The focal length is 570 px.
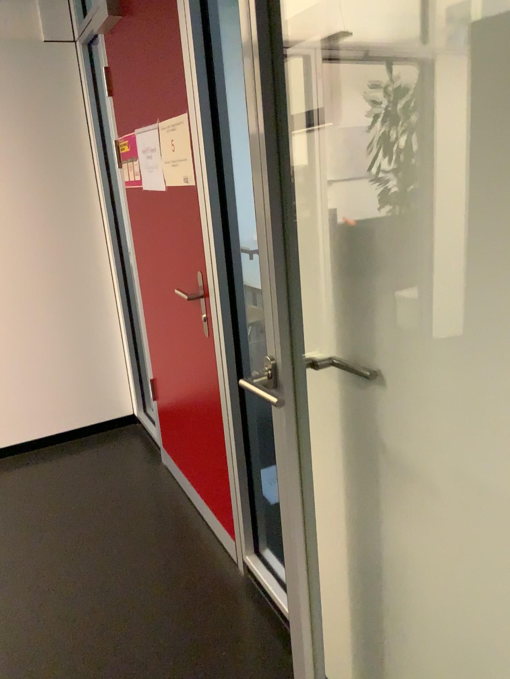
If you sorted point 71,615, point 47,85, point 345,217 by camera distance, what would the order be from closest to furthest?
point 345,217 → point 71,615 → point 47,85

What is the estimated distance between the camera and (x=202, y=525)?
2398mm

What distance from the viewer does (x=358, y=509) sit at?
1250mm

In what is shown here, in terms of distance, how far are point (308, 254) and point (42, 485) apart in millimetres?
2216

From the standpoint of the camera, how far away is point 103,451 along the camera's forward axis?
318cm

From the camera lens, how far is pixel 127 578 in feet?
6.96

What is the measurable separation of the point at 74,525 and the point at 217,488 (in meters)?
0.75

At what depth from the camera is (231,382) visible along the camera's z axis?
182 centimetres

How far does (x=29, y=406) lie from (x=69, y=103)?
1.64m

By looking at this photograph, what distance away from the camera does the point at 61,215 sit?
302 centimetres

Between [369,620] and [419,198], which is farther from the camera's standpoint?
[369,620]

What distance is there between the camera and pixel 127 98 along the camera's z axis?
2207 millimetres

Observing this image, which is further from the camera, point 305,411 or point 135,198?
point 135,198

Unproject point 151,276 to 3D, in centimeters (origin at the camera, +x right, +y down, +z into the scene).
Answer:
(-44, -24, 242)

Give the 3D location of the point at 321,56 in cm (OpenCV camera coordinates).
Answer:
(12, -51, 104)

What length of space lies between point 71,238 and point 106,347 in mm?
650

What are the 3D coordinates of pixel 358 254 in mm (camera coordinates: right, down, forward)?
(199, -147, 1072)

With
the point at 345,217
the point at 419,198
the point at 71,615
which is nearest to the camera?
the point at 419,198

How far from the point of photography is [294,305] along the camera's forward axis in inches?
41.5

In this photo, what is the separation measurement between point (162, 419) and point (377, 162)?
1881 mm

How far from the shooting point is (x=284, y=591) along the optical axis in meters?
1.61

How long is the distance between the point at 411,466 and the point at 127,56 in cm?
186

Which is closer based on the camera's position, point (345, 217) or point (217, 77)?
point (345, 217)
